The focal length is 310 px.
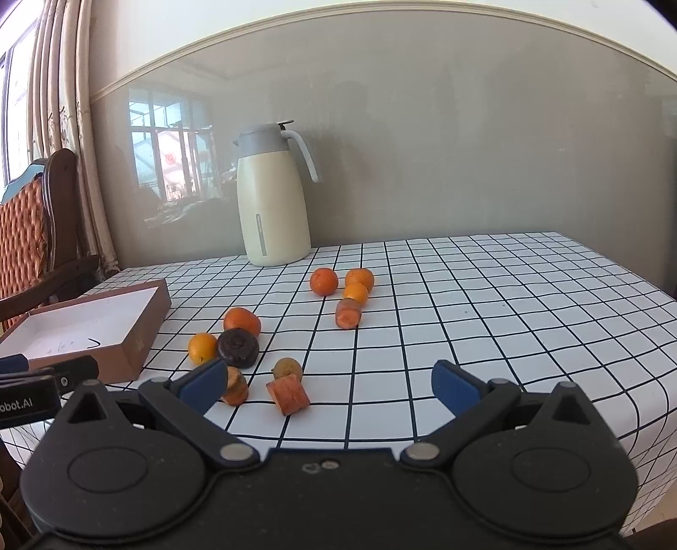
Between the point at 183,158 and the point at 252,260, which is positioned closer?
the point at 252,260

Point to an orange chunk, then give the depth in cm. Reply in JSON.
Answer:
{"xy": [289, 396], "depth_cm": 22.2}

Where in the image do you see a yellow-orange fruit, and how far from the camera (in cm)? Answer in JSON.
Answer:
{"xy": [202, 348], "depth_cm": 29.1}

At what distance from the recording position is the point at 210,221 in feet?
2.36

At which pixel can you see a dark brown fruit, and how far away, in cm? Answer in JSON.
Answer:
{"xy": [238, 348], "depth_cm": 29.0}

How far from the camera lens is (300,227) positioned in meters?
0.59

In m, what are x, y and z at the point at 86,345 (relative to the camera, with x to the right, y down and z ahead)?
(-0.355, 0.086, 0.350)

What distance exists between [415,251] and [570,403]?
53.1cm

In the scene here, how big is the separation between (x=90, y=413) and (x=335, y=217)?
64.8 cm

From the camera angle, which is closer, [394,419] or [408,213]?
[394,419]

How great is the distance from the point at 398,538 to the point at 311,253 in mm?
614

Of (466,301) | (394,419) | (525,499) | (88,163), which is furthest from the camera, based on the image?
(88,163)

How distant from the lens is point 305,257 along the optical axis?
2.022 ft

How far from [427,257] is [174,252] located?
625 millimetres

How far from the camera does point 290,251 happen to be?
1.926ft

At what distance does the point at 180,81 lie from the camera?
0.59 m

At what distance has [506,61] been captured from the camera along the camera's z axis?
0.49m

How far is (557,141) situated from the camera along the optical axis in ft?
1.77

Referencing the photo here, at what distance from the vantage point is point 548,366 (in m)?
0.23

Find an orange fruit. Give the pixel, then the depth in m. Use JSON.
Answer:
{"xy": [242, 322], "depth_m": 0.322}

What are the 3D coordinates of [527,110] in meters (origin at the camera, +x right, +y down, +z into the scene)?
(0.443, -0.399, 0.529)

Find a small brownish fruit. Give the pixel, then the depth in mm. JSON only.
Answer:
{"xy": [288, 368], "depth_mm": 251}
